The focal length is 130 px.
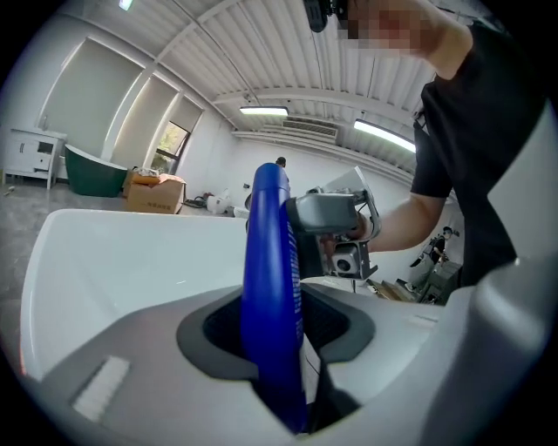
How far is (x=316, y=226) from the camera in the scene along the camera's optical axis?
0.096 meters

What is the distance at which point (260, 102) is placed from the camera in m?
2.419

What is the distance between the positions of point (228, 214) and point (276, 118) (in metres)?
3.113

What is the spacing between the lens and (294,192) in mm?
3528

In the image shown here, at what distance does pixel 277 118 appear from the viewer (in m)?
2.885

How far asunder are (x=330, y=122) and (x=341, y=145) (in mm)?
982

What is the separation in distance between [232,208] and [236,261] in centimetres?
307.2

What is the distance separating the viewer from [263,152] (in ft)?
12.608

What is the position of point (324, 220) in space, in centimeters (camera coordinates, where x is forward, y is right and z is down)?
(9.6, 3.7, 0.0)

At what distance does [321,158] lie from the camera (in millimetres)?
3313

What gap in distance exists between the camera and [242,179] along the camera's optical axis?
4.037m

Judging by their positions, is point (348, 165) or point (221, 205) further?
point (221, 205)

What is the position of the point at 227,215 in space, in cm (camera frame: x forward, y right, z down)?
(397.5, -151.7, -17.0)

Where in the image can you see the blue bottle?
(272, 296)

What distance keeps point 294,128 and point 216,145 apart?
7.928 feet

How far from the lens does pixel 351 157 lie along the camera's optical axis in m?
2.699

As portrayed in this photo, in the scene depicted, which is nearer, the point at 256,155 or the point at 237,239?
the point at 237,239

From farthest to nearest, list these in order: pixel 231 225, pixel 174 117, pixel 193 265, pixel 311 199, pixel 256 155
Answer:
pixel 256 155 → pixel 174 117 → pixel 231 225 → pixel 193 265 → pixel 311 199
